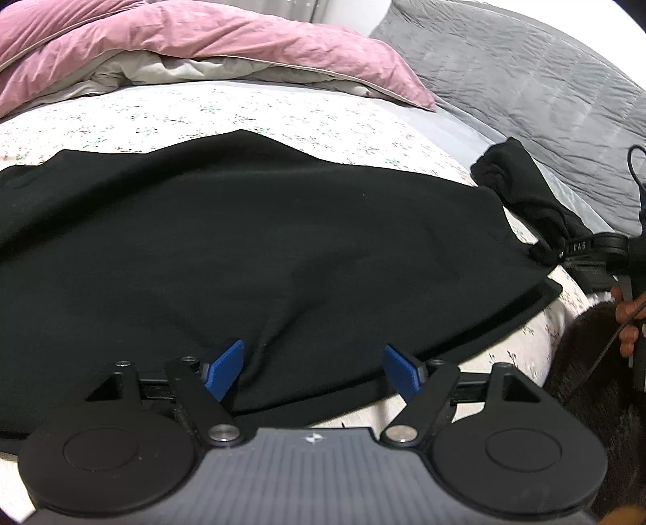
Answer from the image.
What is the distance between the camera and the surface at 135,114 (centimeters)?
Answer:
38.4 centimeters
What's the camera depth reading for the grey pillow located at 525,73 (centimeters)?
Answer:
73.4 centimeters
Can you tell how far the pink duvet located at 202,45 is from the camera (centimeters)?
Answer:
49.7 centimeters
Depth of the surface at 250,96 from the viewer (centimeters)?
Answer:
54.2 centimeters
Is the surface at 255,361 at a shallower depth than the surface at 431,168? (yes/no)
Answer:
Yes
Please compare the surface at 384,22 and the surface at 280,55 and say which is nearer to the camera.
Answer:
The surface at 280,55
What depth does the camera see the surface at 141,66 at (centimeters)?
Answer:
45.4 centimeters
